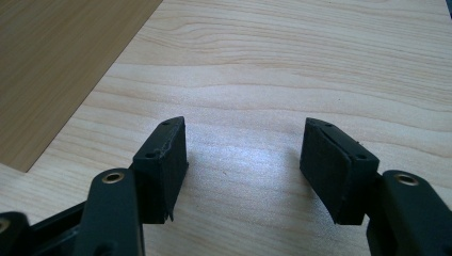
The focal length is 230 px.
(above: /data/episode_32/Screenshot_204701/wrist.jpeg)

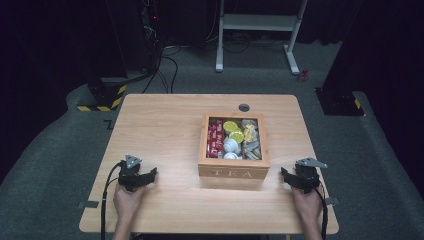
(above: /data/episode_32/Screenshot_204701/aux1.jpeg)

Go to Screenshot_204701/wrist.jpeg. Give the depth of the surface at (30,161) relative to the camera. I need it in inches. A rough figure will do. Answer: around 4in
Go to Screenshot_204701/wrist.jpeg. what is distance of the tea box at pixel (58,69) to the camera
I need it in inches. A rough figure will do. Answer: around 4in
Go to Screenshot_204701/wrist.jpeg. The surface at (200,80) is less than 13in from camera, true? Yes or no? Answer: yes
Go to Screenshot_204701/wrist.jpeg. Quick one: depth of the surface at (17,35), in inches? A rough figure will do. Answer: around 3in
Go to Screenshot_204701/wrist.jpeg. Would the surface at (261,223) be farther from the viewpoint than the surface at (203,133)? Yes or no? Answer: no
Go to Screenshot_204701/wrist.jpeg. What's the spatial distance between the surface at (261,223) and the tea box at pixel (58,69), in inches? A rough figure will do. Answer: around 4in
